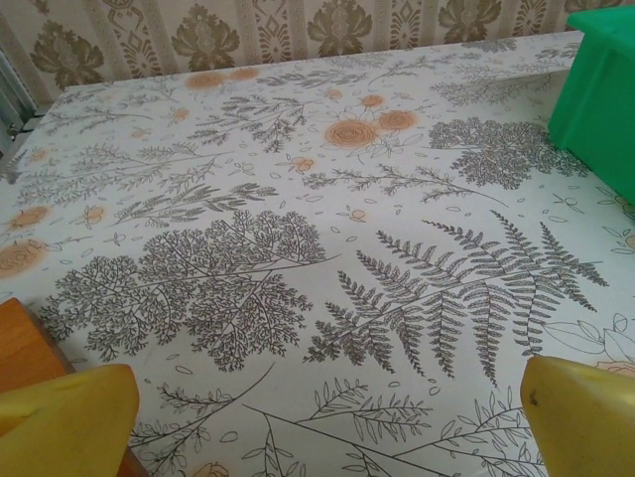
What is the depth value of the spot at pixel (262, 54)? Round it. 42 centimeters.
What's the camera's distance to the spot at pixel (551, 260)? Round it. 21 centimeters.
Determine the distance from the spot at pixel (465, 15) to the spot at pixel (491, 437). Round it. 42 centimeters.
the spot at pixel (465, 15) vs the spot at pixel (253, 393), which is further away The spot at pixel (465, 15).
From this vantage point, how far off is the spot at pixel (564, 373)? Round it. 8 centimeters.
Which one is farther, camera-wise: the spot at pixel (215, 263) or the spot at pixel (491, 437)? The spot at pixel (215, 263).
